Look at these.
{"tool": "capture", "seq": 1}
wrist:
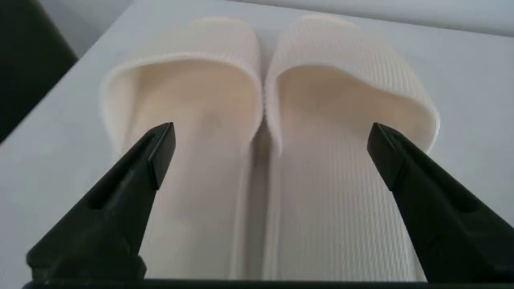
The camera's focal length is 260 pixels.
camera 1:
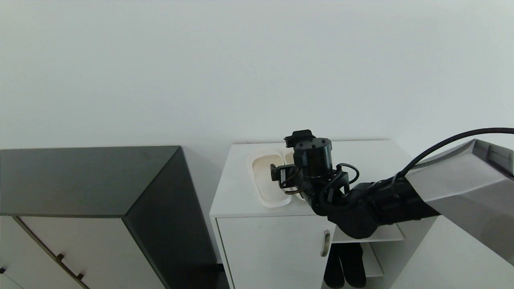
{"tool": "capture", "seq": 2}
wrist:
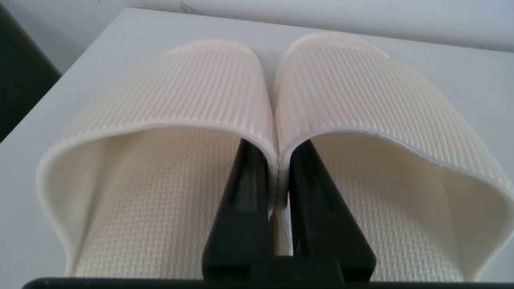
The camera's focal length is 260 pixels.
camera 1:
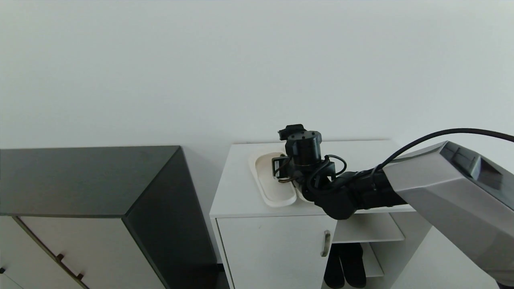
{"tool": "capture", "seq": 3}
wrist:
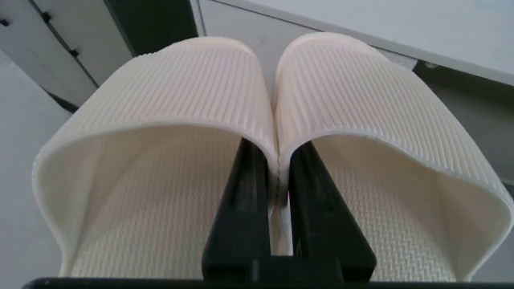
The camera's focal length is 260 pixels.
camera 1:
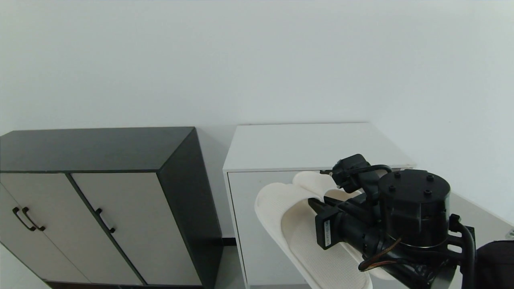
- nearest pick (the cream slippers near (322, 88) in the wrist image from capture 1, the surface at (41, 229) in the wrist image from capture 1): surface at (41, 229) in the wrist image from capture 1
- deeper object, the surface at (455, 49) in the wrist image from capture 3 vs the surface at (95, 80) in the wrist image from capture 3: surface at (95, 80) in the wrist image from capture 3
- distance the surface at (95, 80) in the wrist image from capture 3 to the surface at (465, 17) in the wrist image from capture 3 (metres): 0.632
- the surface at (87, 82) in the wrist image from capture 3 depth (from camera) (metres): 0.565
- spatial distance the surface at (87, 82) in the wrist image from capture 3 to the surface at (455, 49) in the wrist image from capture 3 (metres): 0.655
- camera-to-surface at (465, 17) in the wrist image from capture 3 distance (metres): 0.347
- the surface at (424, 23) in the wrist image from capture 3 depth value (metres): 0.347
